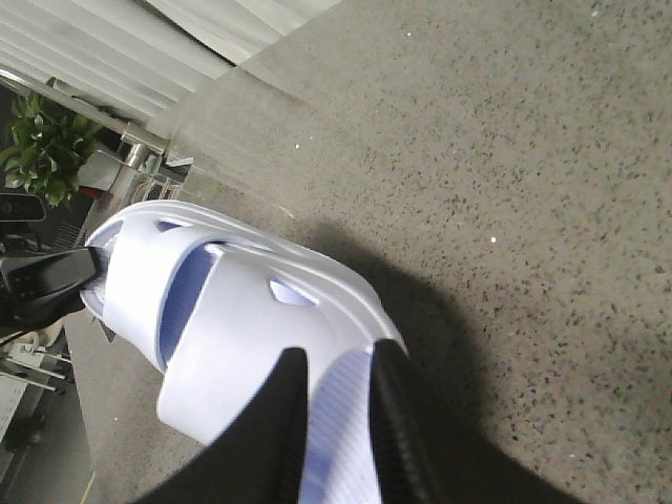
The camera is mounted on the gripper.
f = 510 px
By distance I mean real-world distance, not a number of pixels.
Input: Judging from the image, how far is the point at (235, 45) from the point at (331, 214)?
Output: They're about 53.9cm apart.
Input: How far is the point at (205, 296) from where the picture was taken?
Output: 24.9cm.
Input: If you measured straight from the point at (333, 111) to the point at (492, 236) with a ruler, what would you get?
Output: The distance is about 27.5cm.
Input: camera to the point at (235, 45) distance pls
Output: It's 84.1cm away.
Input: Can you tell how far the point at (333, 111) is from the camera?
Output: Roughly 49.9cm from the viewpoint.
